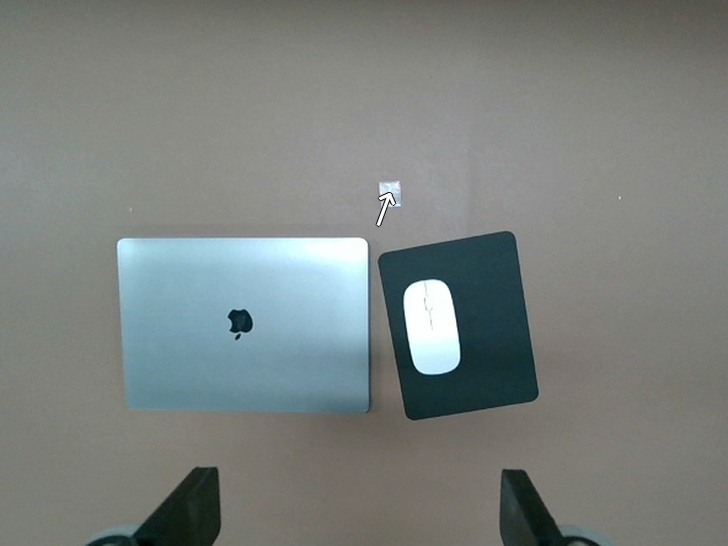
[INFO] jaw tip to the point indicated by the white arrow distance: 16.9 inches.
